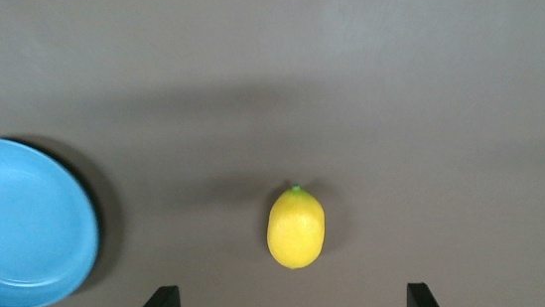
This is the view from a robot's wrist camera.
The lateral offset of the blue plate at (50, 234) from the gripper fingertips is 0.290 m left.
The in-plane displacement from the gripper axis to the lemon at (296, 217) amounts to 0.011 m left and 0.032 m down.
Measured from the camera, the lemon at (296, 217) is 0.381 m away.
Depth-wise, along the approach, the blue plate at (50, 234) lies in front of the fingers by 0.260 m.
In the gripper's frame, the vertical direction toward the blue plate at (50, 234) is down.
